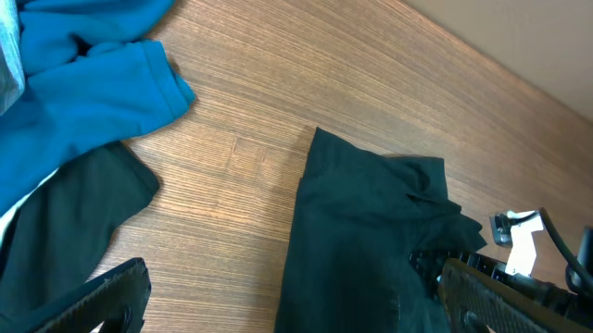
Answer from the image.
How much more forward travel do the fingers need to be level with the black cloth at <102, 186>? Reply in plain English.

For the fingertips to be even with the black cloth at <102, 186>, the arm must advance 165 mm.

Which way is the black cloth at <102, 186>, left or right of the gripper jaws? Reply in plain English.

The black cloth at <102, 186> lies to the gripper's left.

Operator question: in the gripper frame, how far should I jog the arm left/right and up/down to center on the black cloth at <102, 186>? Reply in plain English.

To line the gripper up with the black cloth at <102, 186> in its own frame, it should move 177 mm left and 63 mm down.

